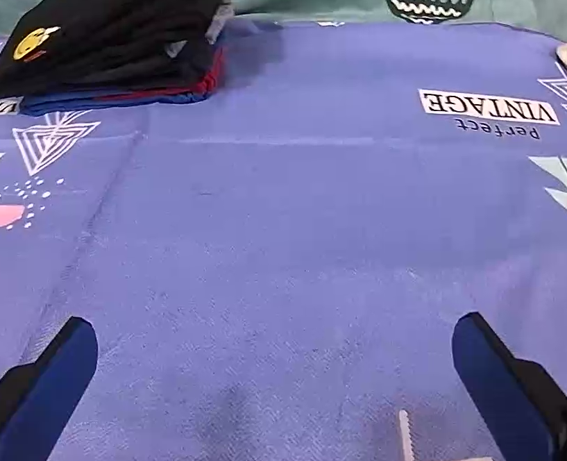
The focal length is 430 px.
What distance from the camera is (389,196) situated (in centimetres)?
30.5

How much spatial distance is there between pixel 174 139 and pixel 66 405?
0.975 feet

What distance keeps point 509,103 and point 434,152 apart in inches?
5.98

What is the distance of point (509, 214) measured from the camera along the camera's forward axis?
0.291 m

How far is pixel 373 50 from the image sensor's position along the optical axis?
46.8 cm

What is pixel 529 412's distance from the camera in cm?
7.1

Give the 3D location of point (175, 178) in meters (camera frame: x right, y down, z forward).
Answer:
(-0.083, -0.040, 0.320)

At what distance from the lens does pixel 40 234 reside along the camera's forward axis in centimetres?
27.3

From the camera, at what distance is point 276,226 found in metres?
0.281

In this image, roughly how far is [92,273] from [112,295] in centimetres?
2.5

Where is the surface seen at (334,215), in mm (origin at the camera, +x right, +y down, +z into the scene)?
(35, -10, 289)

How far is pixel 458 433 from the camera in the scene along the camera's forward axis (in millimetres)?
165

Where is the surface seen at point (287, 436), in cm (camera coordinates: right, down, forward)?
(0.2, 9.0, 17.1)

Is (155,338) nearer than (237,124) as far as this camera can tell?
Yes

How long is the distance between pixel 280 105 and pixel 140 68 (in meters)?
0.138

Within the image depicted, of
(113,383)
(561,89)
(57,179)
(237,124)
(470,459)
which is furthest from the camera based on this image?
(561,89)

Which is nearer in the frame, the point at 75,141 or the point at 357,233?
the point at 357,233

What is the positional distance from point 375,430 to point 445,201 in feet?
0.616

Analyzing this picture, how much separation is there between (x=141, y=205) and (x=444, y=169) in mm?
240

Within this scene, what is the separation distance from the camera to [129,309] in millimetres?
225

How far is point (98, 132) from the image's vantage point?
1.208ft

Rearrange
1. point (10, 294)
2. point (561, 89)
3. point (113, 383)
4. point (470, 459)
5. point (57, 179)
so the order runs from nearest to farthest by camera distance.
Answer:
1. point (470, 459)
2. point (113, 383)
3. point (10, 294)
4. point (57, 179)
5. point (561, 89)

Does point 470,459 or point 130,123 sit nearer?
point 470,459
